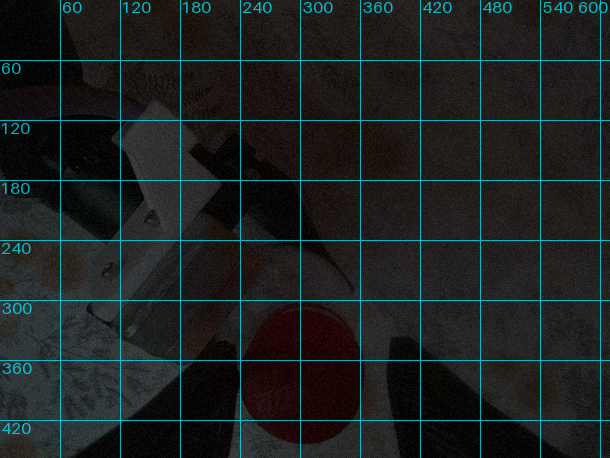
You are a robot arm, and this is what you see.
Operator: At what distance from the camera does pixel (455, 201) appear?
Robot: I'd estimate 34.4 centimetres.
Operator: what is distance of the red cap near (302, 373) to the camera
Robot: I'd estimate 8.6 centimetres.
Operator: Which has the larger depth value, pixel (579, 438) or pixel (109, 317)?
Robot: Pixel (579, 438) is farther.
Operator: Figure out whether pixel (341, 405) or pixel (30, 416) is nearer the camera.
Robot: That's pixel (341, 405).
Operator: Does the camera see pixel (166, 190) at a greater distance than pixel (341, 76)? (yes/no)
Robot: no
